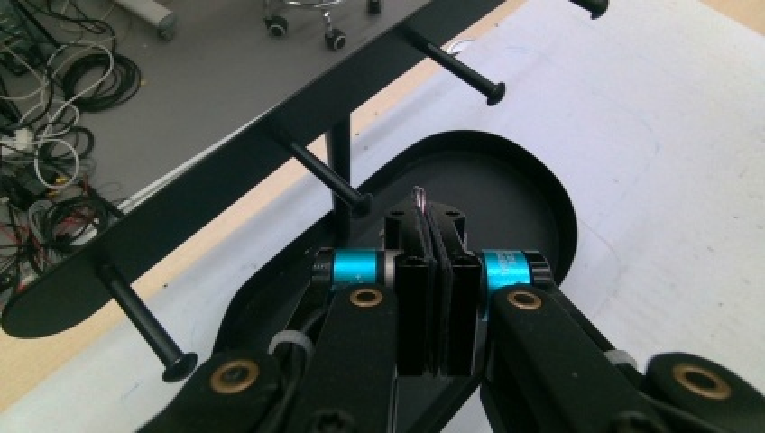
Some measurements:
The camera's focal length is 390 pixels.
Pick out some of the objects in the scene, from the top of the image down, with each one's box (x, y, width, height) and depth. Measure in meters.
1. black metal rack: [2, 0, 498, 337], 0.109 m
2. tangled cable: [61, 52, 80, 60], 1.109 m

